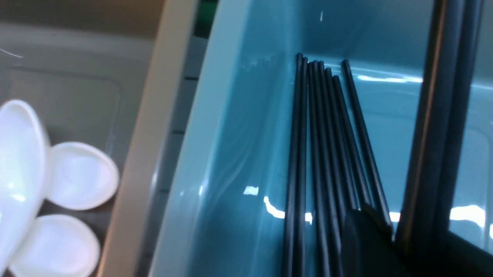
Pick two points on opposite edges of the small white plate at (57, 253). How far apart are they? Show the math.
Actual size ≈ 4.8 cm
Opposite edges: (20, 245), (99, 245)
Size in pixels = 99 - 20 = 79 px
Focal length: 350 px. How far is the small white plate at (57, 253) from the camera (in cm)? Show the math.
Distance = focal length * actual size / size in pixels = 350 * 4.8 / 79 = 21.3 cm
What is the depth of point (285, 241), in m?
0.188
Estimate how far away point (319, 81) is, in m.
0.221
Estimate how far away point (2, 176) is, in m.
0.207
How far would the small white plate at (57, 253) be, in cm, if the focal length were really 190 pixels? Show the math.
Distance = focal length * actual size / size in pixels = 190 * 4.8 / 79 = 11.5 cm
